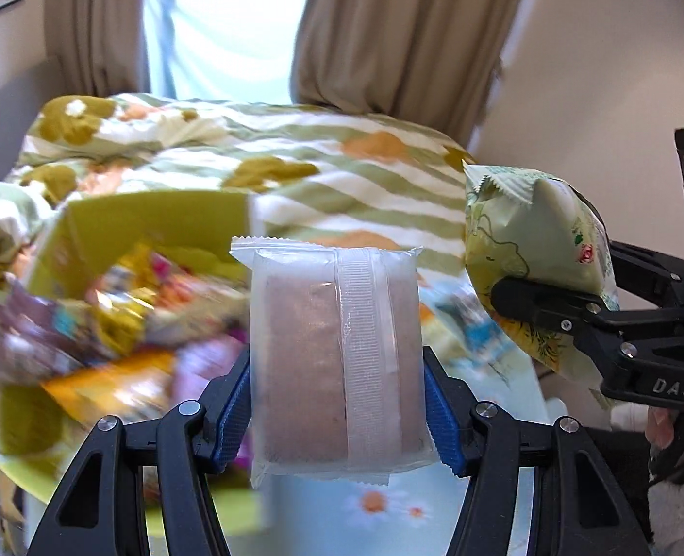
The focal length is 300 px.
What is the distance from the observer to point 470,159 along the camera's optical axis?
1085 mm

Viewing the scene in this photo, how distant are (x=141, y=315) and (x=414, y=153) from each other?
1.018m

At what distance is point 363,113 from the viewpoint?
1.128 m

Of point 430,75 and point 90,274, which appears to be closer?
point 90,274

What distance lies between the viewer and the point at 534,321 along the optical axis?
0.103 metres

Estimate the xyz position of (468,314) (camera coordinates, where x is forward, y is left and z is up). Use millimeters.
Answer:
(364, -165, -48)

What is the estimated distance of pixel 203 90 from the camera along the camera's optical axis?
45.17 inches

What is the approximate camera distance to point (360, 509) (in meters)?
0.237

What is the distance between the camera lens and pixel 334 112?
1.033 metres

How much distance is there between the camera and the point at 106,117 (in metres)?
0.659

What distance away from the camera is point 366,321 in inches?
3.99

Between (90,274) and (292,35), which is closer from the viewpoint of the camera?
(90,274)

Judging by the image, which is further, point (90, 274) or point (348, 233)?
point (348, 233)

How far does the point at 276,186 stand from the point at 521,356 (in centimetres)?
69.2

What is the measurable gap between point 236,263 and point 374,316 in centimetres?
29.6

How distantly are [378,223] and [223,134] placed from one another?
58.3 centimetres

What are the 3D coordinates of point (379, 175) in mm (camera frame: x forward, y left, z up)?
(823, -110, 296)

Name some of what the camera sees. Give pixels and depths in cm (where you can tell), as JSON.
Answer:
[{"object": "clear-wrapped bar", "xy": [335, 356]}, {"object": "yellow-green box", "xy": [145, 229], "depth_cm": 29.3}]
